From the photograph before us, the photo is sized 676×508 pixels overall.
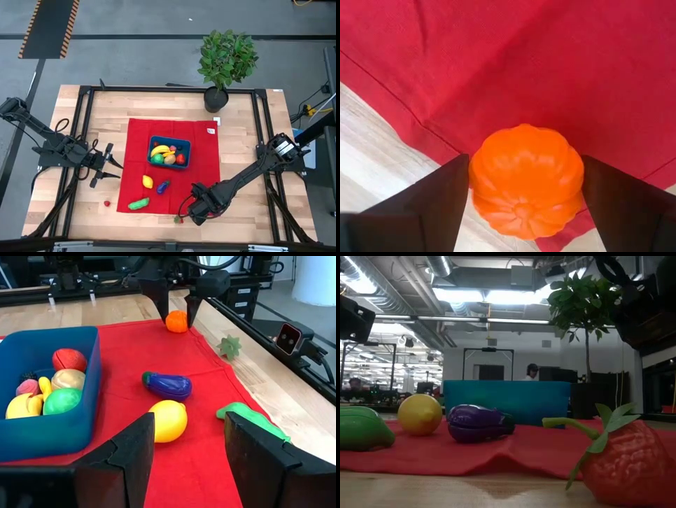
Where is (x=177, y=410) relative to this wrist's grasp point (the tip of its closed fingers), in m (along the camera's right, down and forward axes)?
(-0.001, 0.010, 0.129)

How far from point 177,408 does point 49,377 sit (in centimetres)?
22.2

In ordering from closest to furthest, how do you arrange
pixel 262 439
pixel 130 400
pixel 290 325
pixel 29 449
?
pixel 262 439, pixel 29 449, pixel 130 400, pixel 290 325

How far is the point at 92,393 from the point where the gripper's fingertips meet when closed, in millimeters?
182

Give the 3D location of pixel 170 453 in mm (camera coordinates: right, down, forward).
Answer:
(3, 74, 236)

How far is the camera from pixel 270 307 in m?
2.914

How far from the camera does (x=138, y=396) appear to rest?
0.310 m

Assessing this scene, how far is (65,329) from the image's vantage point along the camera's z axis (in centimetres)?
33.9

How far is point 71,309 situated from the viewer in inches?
22.93

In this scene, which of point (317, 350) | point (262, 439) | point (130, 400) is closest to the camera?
point (262, 439)

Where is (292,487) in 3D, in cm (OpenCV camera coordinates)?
(3.1, 2.6, 5.5)

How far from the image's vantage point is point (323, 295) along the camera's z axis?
9.681 ft

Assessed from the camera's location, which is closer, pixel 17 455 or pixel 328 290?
pixel 17 455

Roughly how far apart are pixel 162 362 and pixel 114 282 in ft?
1.332

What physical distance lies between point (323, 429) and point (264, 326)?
2434 millimetres

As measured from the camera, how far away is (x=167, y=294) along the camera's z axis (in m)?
0.449

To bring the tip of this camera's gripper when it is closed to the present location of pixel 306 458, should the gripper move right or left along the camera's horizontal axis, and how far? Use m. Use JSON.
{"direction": "right", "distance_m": 0.028}

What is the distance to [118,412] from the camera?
0.286 m

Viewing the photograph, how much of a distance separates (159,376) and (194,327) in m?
0.217

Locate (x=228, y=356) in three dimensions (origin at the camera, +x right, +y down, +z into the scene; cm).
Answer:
(10.2, -4.3, 38.3)

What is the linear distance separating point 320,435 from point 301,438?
0.89 inches

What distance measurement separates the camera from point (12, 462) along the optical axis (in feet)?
0.766

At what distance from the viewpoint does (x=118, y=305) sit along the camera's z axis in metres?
0.598

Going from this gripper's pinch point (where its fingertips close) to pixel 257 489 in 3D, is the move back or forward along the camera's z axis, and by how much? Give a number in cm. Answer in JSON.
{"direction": "back", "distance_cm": 3.6}

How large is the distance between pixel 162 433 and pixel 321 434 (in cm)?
17.6

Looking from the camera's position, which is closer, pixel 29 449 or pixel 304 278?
pixel 29 449

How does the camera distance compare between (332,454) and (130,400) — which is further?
(130,400)
